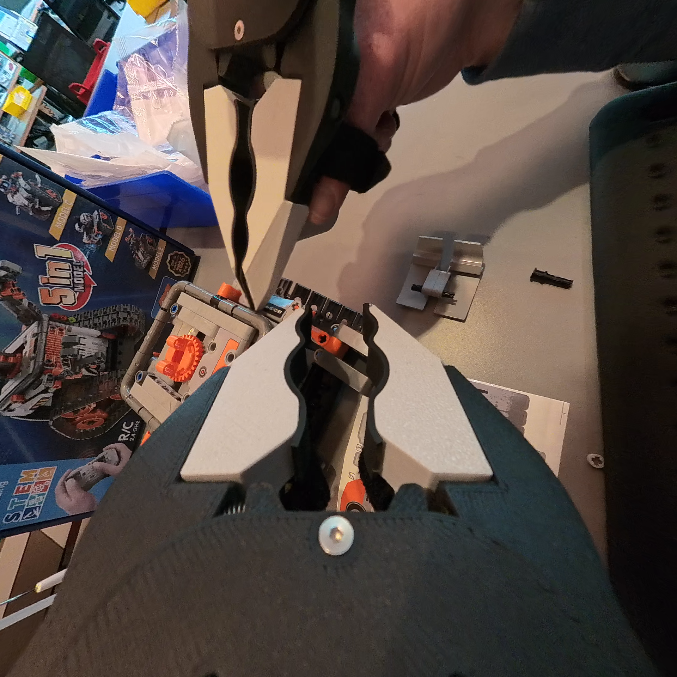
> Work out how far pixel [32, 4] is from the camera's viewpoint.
3605mm
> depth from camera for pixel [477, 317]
212mm
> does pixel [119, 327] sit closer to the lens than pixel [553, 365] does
No
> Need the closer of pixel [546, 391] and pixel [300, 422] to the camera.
Pixel [300, 422]
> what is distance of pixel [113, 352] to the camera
305mm
